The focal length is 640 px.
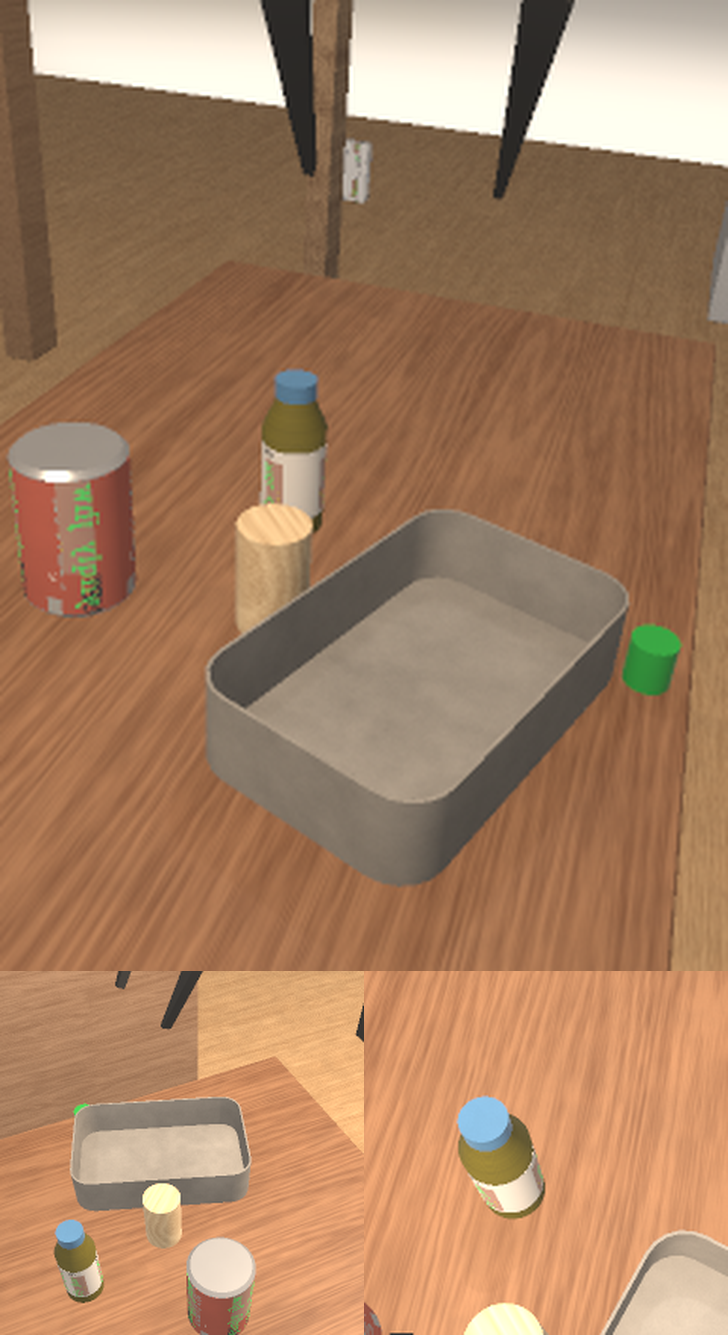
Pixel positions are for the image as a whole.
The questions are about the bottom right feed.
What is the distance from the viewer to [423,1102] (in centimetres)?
53.0

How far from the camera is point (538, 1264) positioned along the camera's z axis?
0.466 metres

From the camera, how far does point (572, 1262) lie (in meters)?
0.464

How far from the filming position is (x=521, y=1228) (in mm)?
478

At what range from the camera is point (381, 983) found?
0.583m

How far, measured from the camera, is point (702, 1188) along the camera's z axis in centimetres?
47.5

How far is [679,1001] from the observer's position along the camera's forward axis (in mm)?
543

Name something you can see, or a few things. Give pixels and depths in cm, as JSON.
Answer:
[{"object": "bottle", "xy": [501, 1158], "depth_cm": 39.6}]
